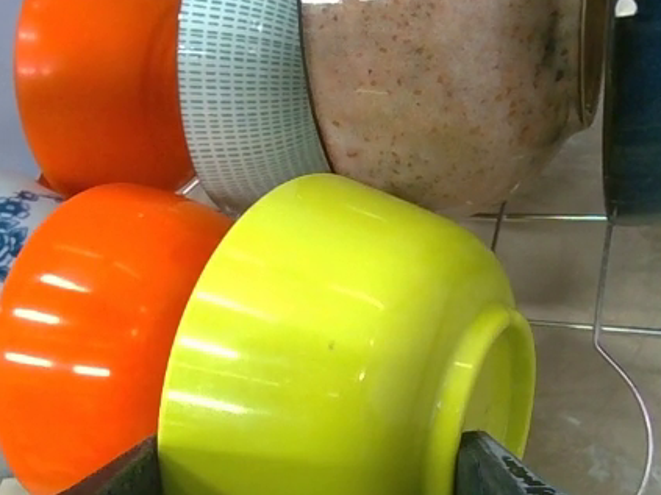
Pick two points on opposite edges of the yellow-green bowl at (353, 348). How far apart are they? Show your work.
True span ~ 5.9 cm
Opposite edges: (176, 342), (456, 454)
Apparent span = sqrt((456 - 176)**2 + (454 - 342)**2) = 302 px
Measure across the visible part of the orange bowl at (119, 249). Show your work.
True span ~ 9.5 cm
Opposite edges: (31, 493), (142, 186)
Apparent span = sqrt((142 - 31)**2 + (493 - 186)**2) = 326 px
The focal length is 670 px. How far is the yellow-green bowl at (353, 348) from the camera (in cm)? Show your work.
Distance = focal length * true span / apparent span = 670 * 5.9 / 302 = 13.1 cm
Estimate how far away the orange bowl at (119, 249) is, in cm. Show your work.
Distance = focal length * true span / apparent span = 670 * 9.5 / 326 = 19.5 cm
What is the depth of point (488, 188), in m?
0.198
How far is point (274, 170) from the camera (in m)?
0.235
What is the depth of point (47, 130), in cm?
25.2
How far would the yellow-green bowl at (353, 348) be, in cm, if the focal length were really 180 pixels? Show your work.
Distance = focal length * true span / apparent span = 180 * 5.9 / 302 = 3.5 cm
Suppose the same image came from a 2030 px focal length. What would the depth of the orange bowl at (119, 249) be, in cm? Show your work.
Distance = focal length * true span / apparent span = 2030 * 9.5 / 326 = 59.2 cm
